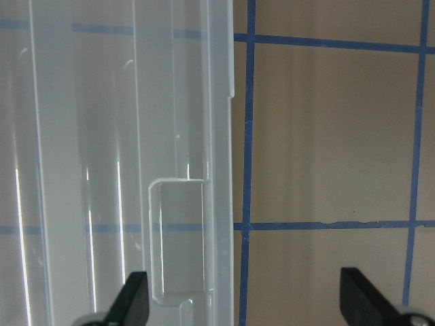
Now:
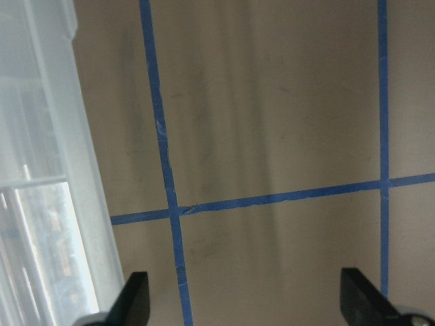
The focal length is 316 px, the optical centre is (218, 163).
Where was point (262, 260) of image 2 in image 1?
hidden
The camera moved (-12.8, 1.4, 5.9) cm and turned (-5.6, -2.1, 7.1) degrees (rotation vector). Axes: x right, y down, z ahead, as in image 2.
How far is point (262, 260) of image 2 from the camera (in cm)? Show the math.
Same point in image 1: hidden, so can't triangulate
Depth by eye ≈ 35.6 cm
